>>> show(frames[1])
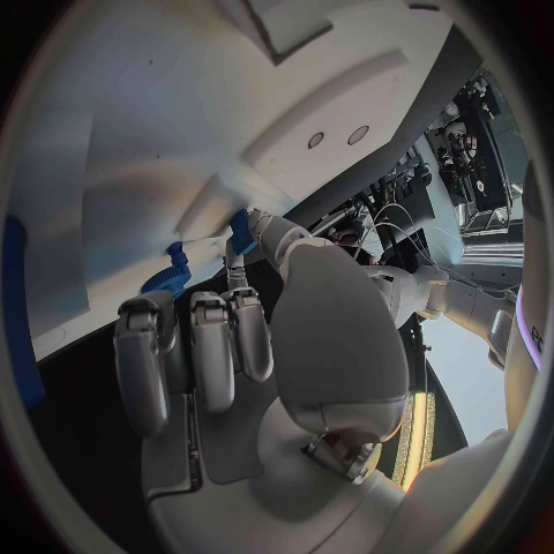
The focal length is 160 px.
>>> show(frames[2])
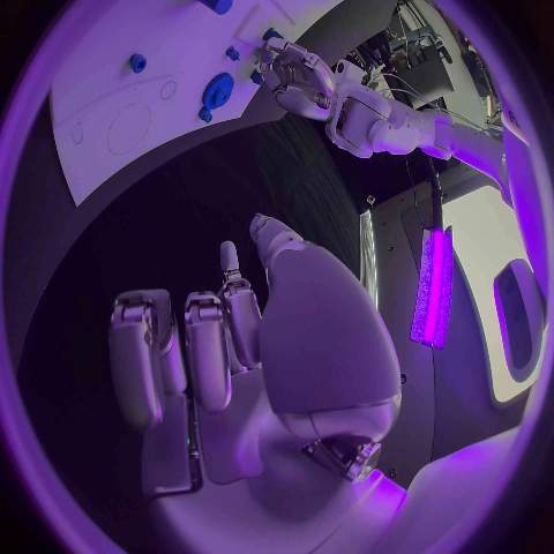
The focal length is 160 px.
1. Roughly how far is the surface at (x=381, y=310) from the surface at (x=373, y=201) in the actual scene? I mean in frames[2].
1.885 metres
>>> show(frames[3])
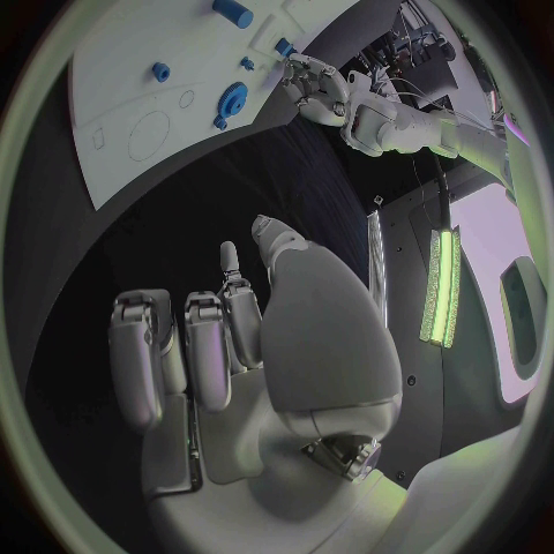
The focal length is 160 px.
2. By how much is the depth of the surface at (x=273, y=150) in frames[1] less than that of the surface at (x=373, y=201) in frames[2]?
2.364 metres
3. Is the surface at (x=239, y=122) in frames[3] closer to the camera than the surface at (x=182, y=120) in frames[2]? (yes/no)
no
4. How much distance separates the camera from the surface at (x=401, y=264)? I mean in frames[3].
1.509 metres
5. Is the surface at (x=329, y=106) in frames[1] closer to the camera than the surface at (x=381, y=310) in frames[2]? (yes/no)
yes
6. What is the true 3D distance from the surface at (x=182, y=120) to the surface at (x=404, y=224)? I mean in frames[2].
2.513 metres
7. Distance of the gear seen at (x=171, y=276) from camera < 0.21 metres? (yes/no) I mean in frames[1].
yes
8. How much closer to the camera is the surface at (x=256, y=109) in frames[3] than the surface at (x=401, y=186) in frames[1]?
0.632 metres
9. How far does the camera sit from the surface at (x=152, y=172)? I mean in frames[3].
0.199 metres
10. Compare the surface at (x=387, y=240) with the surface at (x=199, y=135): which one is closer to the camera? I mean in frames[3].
the surface at (x=199, y=135)
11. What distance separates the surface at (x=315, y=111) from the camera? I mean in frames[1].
0.062 metres
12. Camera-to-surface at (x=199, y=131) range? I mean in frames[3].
0.217 metres
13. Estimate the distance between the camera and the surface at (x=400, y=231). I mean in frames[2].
1.705 metres
